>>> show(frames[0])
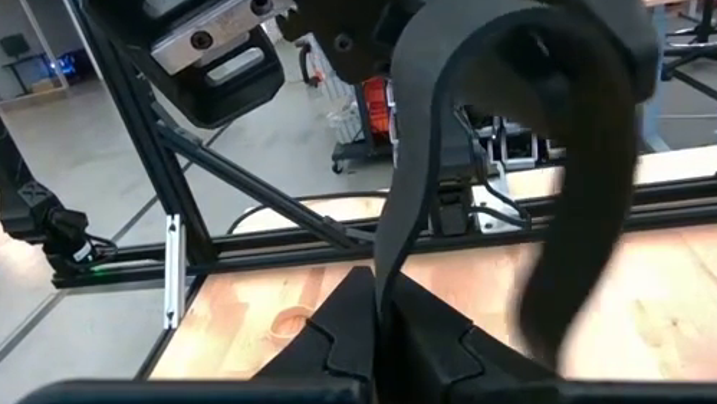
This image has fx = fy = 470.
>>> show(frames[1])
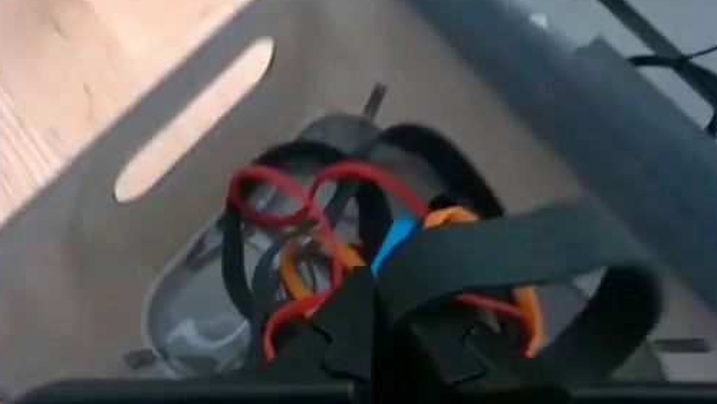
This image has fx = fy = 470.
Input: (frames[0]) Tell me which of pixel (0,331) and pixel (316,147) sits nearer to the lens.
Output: pixel (0,331)
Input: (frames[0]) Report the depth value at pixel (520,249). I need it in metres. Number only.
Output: 0.580
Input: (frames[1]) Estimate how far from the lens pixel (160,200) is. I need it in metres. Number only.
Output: 0.124
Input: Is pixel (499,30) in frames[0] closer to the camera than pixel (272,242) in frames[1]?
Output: Yep
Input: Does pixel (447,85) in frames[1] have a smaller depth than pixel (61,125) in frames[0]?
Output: Yep
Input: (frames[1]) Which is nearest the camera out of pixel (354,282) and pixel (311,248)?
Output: pixel (354,282)
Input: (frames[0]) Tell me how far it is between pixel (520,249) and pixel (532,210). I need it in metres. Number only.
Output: 0.066
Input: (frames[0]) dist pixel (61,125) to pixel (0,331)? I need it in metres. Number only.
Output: 3.561
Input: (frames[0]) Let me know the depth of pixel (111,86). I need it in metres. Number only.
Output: 0.537
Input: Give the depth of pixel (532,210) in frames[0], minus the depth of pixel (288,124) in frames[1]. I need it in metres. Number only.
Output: 0.440
